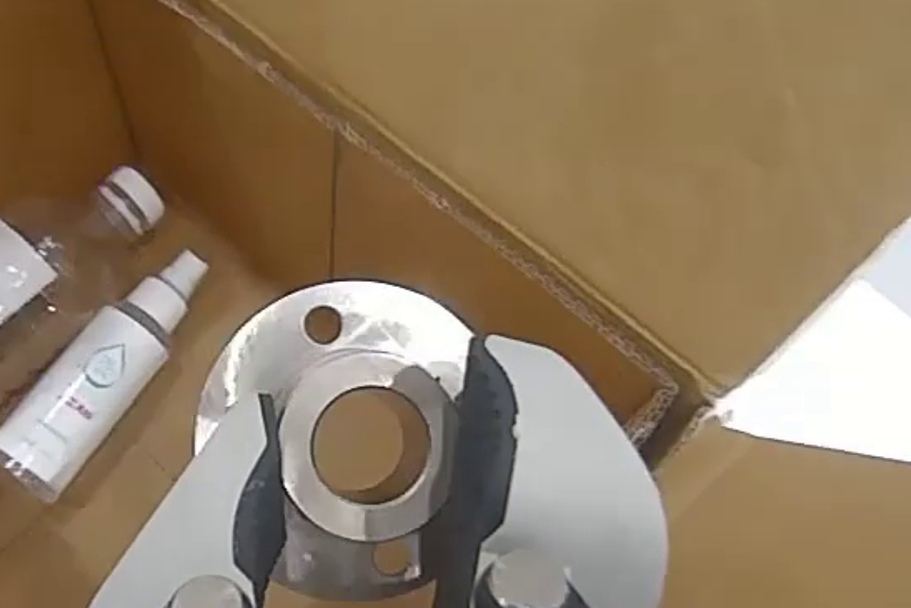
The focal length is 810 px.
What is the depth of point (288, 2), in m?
0.270
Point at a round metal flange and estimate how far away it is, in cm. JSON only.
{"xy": [423, 352], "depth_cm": 13.3}
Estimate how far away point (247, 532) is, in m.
0.103
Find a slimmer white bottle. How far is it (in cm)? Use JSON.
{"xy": [52, 432], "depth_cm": 35.0}
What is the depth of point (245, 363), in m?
0.135
